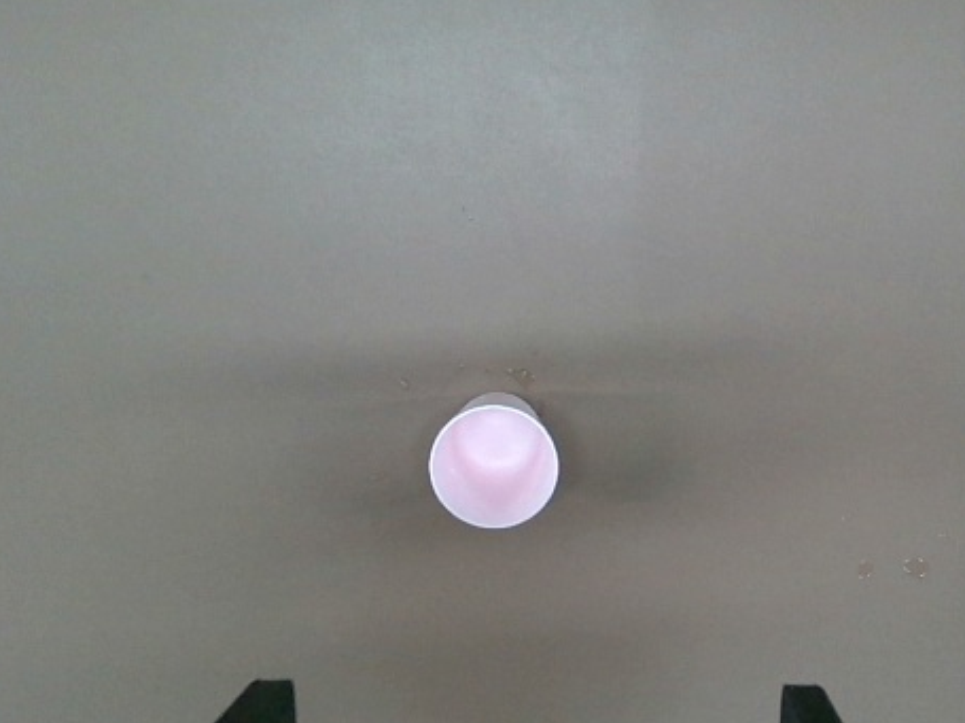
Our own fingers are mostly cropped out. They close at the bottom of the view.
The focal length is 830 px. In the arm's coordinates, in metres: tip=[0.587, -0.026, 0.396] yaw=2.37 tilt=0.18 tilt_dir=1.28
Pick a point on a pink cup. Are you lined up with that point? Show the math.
Pink cup: at (495, 459)
Where the gripper would land: (526, 337)
Error right in the image ≈ -0.023 m
Error up in the image ≈ -0.067 m
Image right, in the arm's axes = (cos(yaw), sin(yaw)) = (cos(2.37), sin(2.37)) = (-0.717, 0.697)
Image up, in the arm's axes = (-sin(yaw), cos(yaw)) = (-0.697, -0.717)
Move = error right × image right + error up × image up = -0.023 × (-0.717, 0.697) + (-0.067) × (-0.697, -0.717) = (0.063, 0.032) m
Goal = tip + move = (0.587, -0.026) + (0.063, 0.032) = (0.650, 0.006) m
Distance to move = √(0.063² + 0.032²) = 0.071 m
Lined up (within 0.02 m)? 0.071 ≥ 0.02, so no
